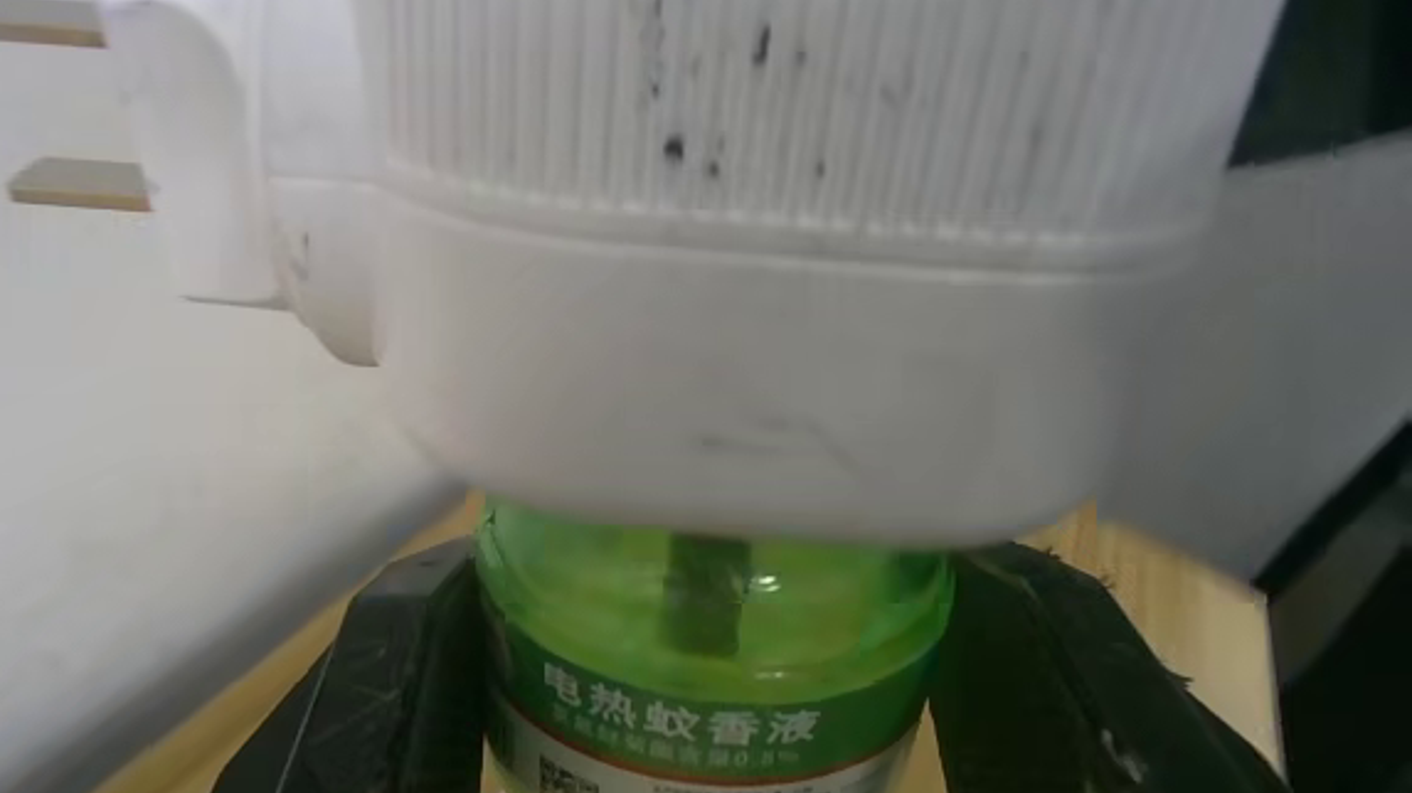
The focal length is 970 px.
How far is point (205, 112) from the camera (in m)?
0.058
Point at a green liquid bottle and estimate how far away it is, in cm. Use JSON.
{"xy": [706, 717], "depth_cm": 6.8}
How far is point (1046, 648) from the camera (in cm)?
6.9
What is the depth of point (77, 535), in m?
0.212
